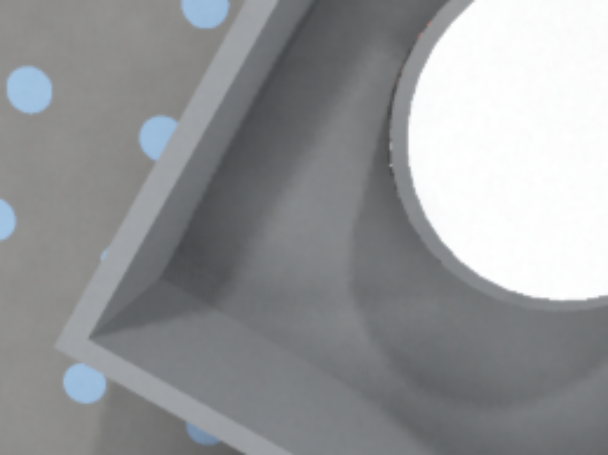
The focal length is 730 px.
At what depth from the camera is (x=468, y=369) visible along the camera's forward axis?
212mm

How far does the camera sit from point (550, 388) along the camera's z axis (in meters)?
0.211

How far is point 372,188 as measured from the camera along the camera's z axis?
20.5cm

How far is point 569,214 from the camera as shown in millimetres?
168

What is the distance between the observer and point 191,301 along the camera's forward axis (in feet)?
0.689

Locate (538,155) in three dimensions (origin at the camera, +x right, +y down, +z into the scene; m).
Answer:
(0.054, -0.017, 0.166)

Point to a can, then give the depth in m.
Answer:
(569,127), 0.165 m

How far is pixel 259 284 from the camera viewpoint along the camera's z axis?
0.697ft

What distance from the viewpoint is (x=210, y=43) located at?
206mm

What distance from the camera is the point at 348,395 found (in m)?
0.208
